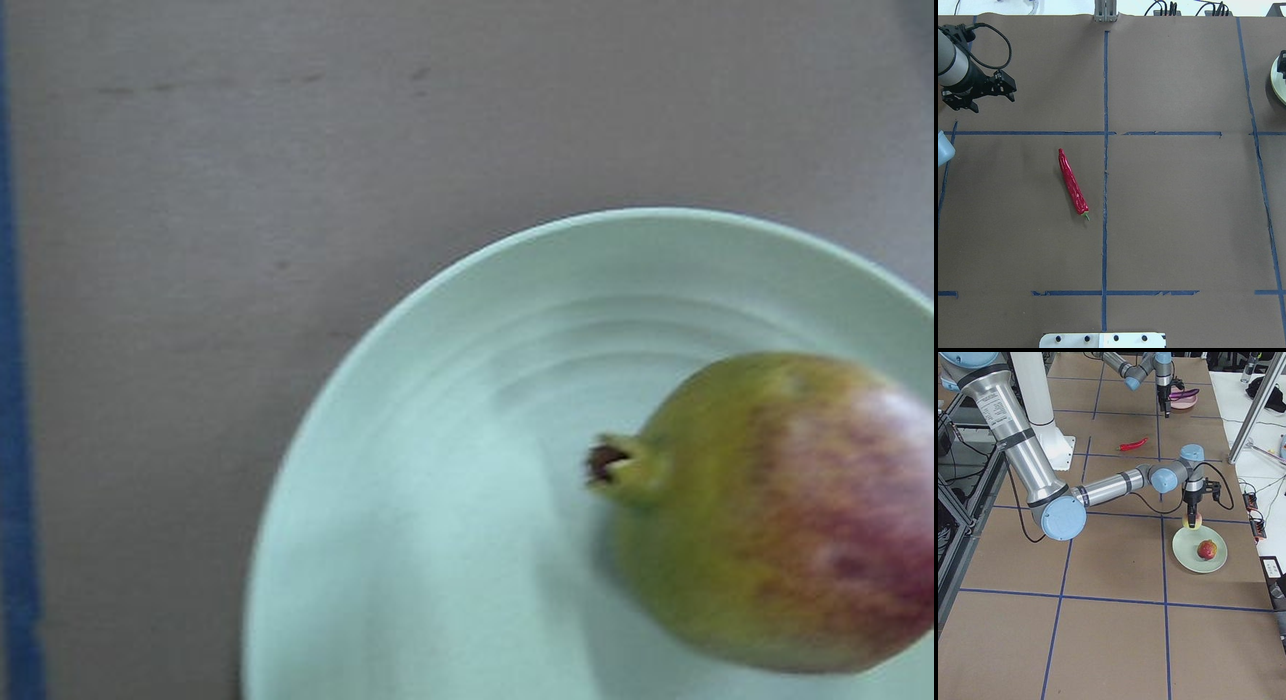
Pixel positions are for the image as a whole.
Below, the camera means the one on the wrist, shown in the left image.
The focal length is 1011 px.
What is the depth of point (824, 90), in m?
0.328
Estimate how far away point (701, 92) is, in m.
0.320
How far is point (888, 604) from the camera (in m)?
0.211
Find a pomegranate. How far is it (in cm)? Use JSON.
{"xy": [800, 512], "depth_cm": 20.9}
